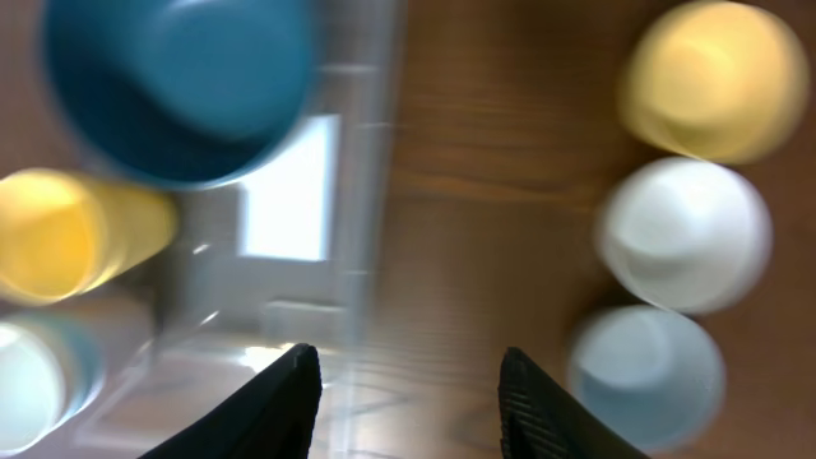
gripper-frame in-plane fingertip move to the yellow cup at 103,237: left 18.3 cm, down 3.7 cm
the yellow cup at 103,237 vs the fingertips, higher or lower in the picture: higher
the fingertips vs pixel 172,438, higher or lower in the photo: higher
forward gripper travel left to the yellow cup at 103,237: 15.0 cm
